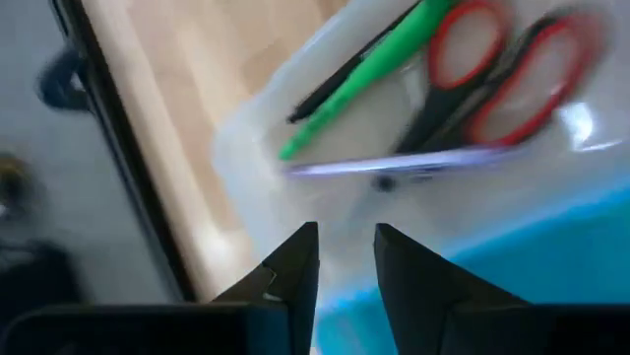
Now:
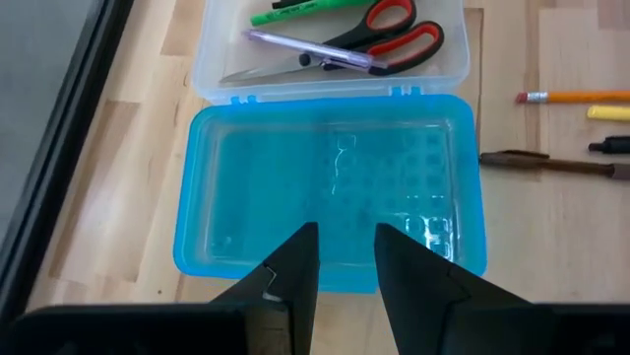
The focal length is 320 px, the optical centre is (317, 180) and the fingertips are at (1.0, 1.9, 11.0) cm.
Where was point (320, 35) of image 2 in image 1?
[379, 137]
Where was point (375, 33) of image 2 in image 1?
[458, 91]
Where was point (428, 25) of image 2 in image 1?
[552, 19]
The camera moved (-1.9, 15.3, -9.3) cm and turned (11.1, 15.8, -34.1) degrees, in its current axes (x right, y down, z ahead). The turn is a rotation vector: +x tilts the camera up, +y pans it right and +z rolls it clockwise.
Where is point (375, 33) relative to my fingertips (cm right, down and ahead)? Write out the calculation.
In image 1: (458, 91)
Lens distortion: small
Without the rotation = (458, 91) rotated by (-11.1, -15.8, 34.1) degrees = (371, 217)
Disparity in y = 217 − 33 = 184 px
Pixels from centre = 217 − 180 = 37 px
Depth = (focal length × move down − pixels from centre × move ahead) / disparity = (320 × 15.3 − 37 × (-9.3)) / 184 = (4896 − (-344.1)) / 184 = 5240.1 / 184 = 28.5 cm
Right of the camera = (x − centre x) × depth / focal length = (375 − 317) × 28.5 / 320 = 5.2 cm
Down from the camera = (y − centre y) × depth / focal length = (33 − 180) × 28.5 / 320 = -13.1 cm
Offset = (right, down, depth) − fingertips = (5.2, -13.1, 28.5) − (1.0, 1.9, 11.0) = (4.2, -15.0, 17.5) cm
Between the fingers? no
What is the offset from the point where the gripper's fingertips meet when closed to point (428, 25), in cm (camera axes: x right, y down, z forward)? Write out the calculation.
In image 1: (552, 19)
Lens distortion: small
Without the rotation = (552, 19) rotated by (-11.1, -15.8, 34.1) degrees = (457, 210)
Disparity in y = 210 − 25 = 185 px
Pixels from centre = 210 − 180 = 30 px
Depth = (focal length × move down − pixels from centre × move ahead) / disparity = (320 × 15.3 − 30 × (-9.3)) / 185 = (4896 − (-279)) / 185 = 5175 / 185 = 28.0 cm
Right of the camera ≈ 9.8 cm
Down from the camera ≈ -13.7 cm
Offset = (right, down, depth) − fingertips = (9.8, -13.7, 28.0) − (1.0, 1.9, 11.0) = (8.8, -15.6, 17.0) cm
Between the fingers? no
